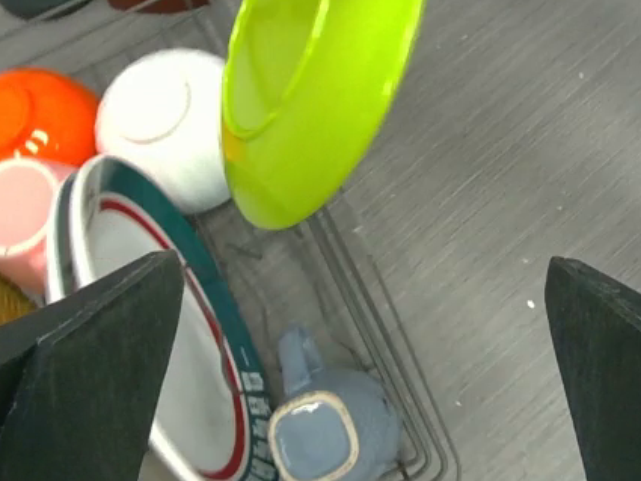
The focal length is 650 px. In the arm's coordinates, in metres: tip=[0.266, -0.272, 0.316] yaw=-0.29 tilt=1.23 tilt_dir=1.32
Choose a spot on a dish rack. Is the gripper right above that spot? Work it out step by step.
Dish rack: at (303, 276)
Where the gripper would land: (419, 373)
Gap right in the image ≈ -0.078 m
Gap up in the image ≈ 0.066 m
Image right, in the arm's axes = (cos(yaw), sin(yaw)) = (cos(-0.29), sin(-0.29)) = (0.958, -0.286)
Image up, in the arm's axes = (-sin(yaw), cos(yaw)) = (0.286, 0.958)
Move = gap right · image right + gap up · image up = -0.078 · (0.958, -0.286) + 0.066 · (0.286, 0.958) = (-0.056, 0.086) m
New position = tip + move = (0.266, -0.272) + (-0.056, 0.086) = (0.210, -0.186) m
Length of the move = √((-0.056)² + 0.086²) = 0.103 m
Lined up (within 0.02 m)? 0.103 ≥ 0.02, so no
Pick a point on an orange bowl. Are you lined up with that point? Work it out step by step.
Orange bowl: at (23, 116)
Where the gripper would land: (419, 373)
Gap right in the image ≈ -0.251 m
Gap up in the image ≈ 0.158 m
Image right, in the arm's axes = (cos(yaw), sin(yaw)) = (cos(-0.29), sin(-0.29)) = (0.958, -0.286)
Image up, in the arm's axes = (-sin(yaw), cos(yaw)) = (0.286, 0.958)
Move = gap right · image right + gap up · image up = -0.251 · (0.958, -0.286) + 0.158 · (0.286, 0.958) = (-0.195, 0.223) m
New position = tip + move = (0.266, -0.272) + (-0.195, 0.223) = (0.071, -0.049) m
Length of the move = √((-0.195)² + 0.223²) = 0.296 m
Lined up (within 0.02 m)? 0.296 ≥ 0.02, so no
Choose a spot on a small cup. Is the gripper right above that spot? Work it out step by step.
Small cup: at (6, 208)
Where the gripper would land: (419, 373)
Gap right in the image ≈ -0.218 m
Gap up in the image ≈ 0.079 m
Image right, in the arm's axes = (cos(yaw), sin(yaw)) = (cos(-0.29), sin(-0.29)) = (0.958, -0.286)
Image up, in the arm's axes = (-sin(yaw), cos(yaw)) = (0.286, 0.958)
Move = gap right · image right + gap up · image up = -0.218 · (0.958, -0.286) + 0.079 · (0.286, 0.958) = (-0.186, 0.138) m
New position = tip + move = (0.266, -0.272) + (-0.186, 0.138) = (0.080, -0.134) m
Length of the move = √((-0.186)² + 0.138²) = 0.232 m
Lined up (within 0.02 m)? 0.232 ≥ 0.02, so no
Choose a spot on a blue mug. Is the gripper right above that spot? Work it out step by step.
Blue mug: at (334, 425)
Where the gripper would land: (419, 373)
Gap right in the image ≈ -0.036 m
Gap up in the image ≈ -0.033 m
Image right, in the arm's axes = (cos(yaw), sin(yaw)) = (cos(-0.29), sin(-0.29)) = (0.958, -0.286)
Image up, in the arm's axes = (-sin(yaw), cos(yaw)) = (0.286, 0.958)
Move = gap right · image right + gap up · image up = -0.036 · (0.958, -0.286) + (-0.033) · (0.286, 0.958) = (-0.044, -0.021) m
New position = tip + move = (0.266, -0.272) + (-0.044, -0.021) = (0.222, -0.293) m
Length of the move = √((-0.044)² + (-0.021)²) = 0.049 m
Lined up (within 0.02 m)? 0.049 ≥ 0.02, so no
